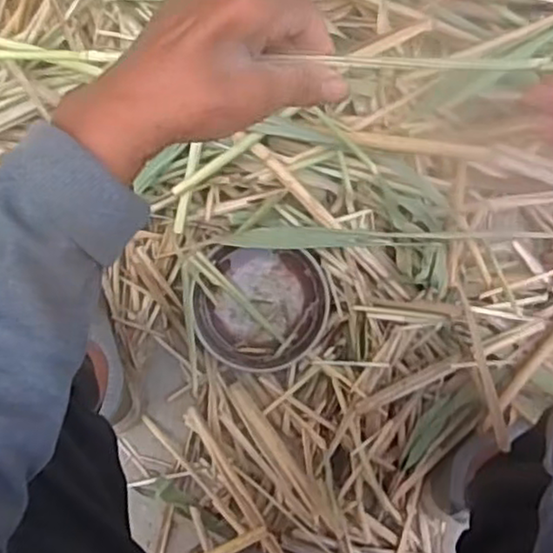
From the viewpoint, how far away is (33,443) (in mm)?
357

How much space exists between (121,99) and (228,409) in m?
0.584

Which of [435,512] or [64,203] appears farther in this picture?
[435,512]

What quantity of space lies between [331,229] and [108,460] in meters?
0.375

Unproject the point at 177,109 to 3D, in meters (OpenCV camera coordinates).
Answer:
(-0.048, -0.081, 0.332)

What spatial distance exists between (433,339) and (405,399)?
8.1 cm

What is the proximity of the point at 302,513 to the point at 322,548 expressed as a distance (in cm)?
5.2

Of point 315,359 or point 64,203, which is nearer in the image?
point 64,203

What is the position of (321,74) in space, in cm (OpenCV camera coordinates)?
(2.4, -11.1, 38.1)

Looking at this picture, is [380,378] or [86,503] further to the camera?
[380,378]

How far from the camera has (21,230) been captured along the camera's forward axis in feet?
1.050

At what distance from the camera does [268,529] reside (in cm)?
83.1

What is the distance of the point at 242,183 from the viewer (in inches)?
31.34

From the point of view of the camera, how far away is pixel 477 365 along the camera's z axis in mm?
761

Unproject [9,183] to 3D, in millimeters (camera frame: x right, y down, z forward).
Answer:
(-129, -44, 325)

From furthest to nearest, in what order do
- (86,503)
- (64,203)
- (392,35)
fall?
(392,35)
(86,503)
(64,203)

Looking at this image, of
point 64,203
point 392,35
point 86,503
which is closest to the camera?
point 64,203

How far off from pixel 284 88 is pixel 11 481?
0.840 feet

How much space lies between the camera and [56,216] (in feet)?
1.040

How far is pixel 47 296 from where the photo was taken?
326 mm

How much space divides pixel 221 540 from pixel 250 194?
17.22 inches

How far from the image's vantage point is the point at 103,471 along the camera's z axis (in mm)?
519

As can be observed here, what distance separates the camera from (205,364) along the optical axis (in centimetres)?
86.0
